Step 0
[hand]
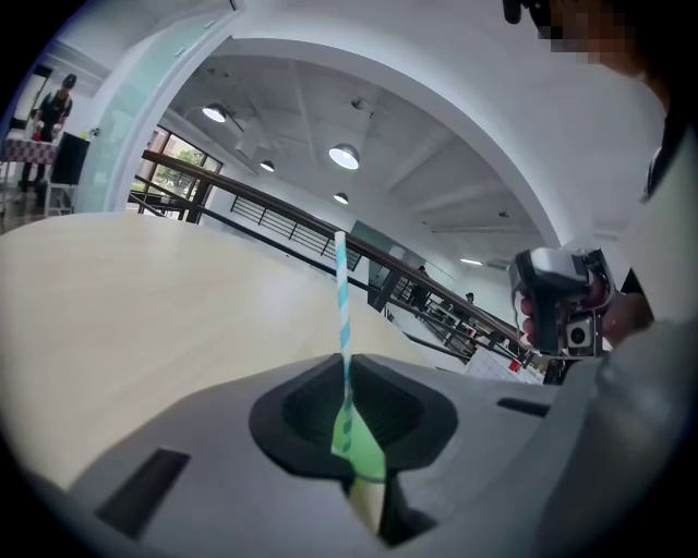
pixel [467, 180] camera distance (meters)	3.1
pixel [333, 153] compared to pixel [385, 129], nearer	pixel [333, 153]
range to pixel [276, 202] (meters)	0.8
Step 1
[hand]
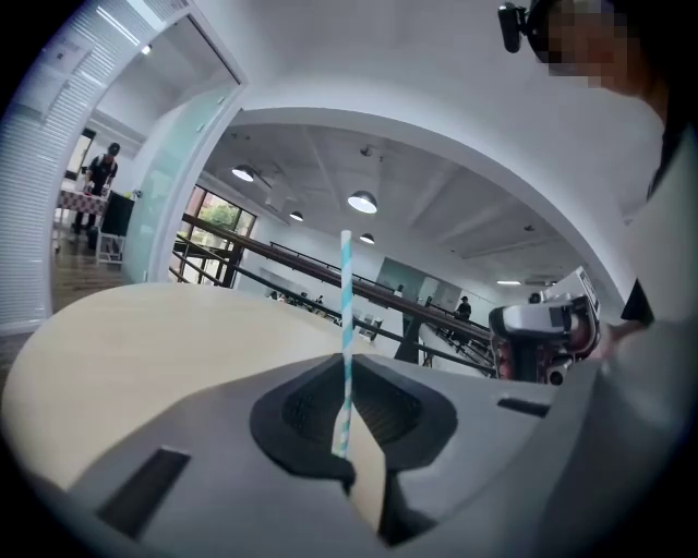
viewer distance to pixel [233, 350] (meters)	0.3
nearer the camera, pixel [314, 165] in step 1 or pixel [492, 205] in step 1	pixel [492, 205] in step 1
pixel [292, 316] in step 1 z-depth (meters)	0.7
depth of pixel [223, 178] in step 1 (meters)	3.3
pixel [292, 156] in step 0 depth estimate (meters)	5.1
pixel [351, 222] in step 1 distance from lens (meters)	6.5
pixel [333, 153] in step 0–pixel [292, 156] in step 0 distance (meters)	4.2
